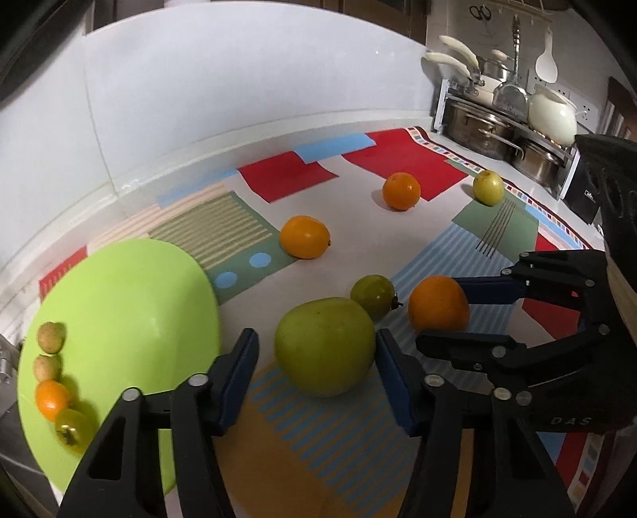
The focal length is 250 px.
Which is farther away in this picture, pixel 319,422 or pixel 430,126?
pixel 430,126
Compute the norm of the vector from pixel 269,182 to pixel 430,126.
54.3 centimetres
Distance of pixel 269,182 from the lens?
27.1 centimetres
distance pixel 303,154 and pixel 188,344
28.7 centimetres
From the camera, how far is pixel 186,369?
11.3 centimetres
